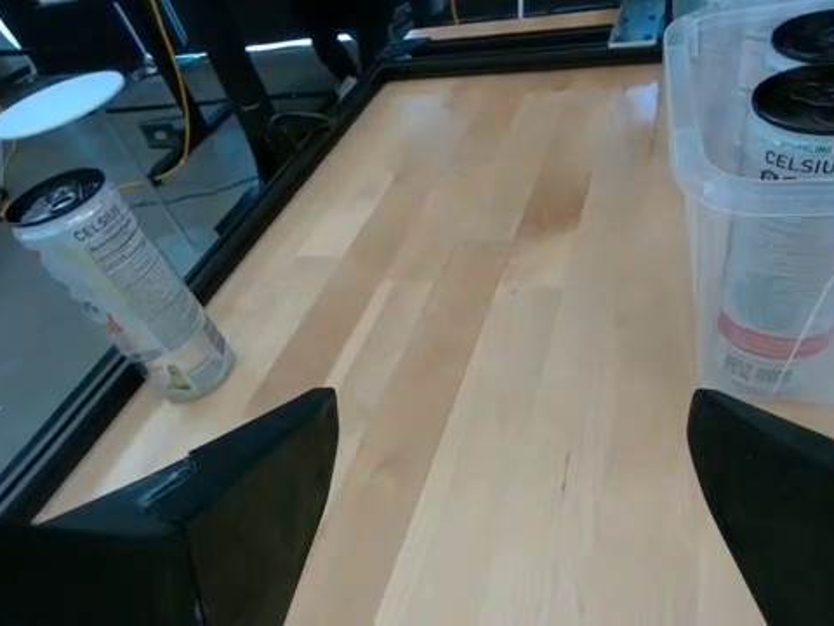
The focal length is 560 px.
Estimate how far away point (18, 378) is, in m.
1.869
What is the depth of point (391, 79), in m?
0.723
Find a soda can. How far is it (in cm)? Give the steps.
Pixel: (119, 277)
Edges: (38, 183), (221, 381)
Size in the image = √((221 - 38)² + (381 - 183)²) = 270 px
Physical size ≈ 16.1 cm
Distance from the camera = focal length · physical size / size in the image = 560 · 16.1 / 270 = 33.4 cm
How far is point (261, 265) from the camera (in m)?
0.494
